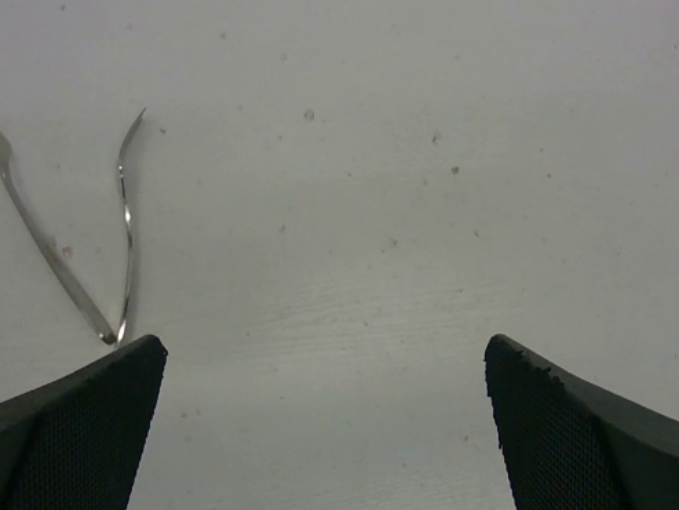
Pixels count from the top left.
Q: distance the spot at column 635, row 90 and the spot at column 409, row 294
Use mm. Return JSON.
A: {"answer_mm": 244}
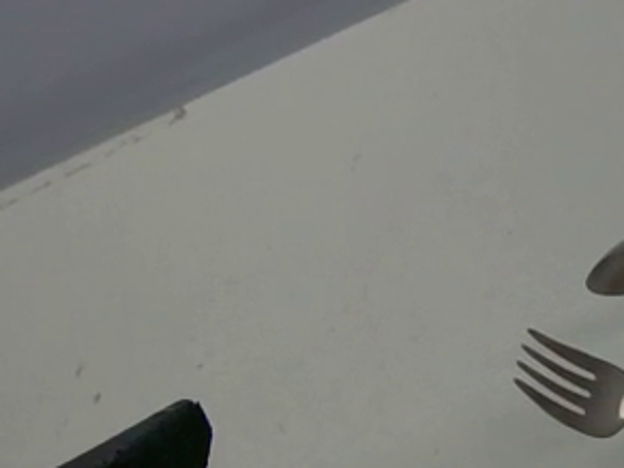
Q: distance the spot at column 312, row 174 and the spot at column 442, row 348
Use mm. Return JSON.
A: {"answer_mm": 162}
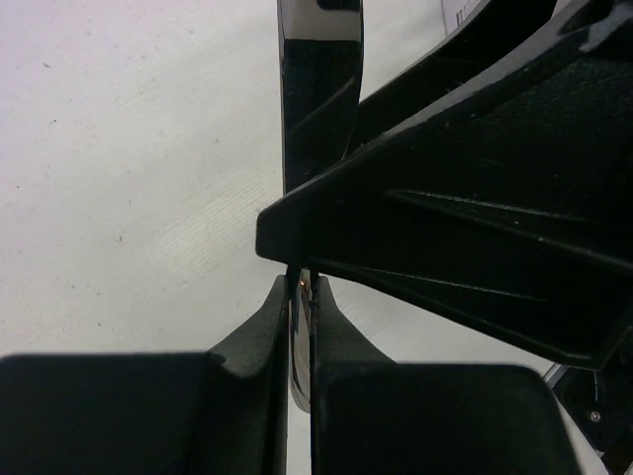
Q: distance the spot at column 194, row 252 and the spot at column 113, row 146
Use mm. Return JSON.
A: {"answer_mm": 97}
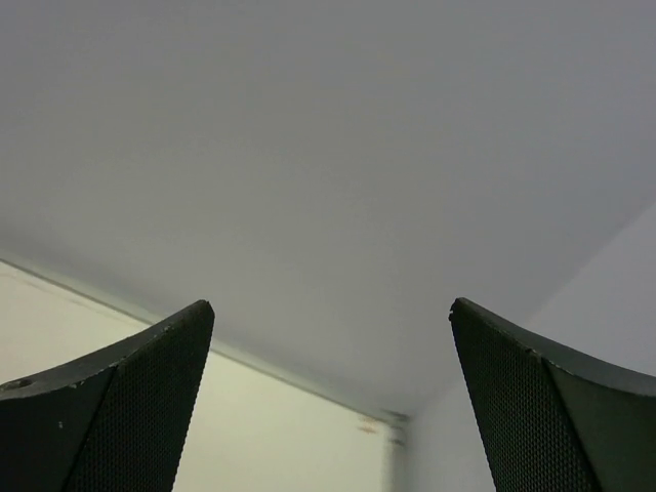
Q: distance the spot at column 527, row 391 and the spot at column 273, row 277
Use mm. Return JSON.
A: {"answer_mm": 580}
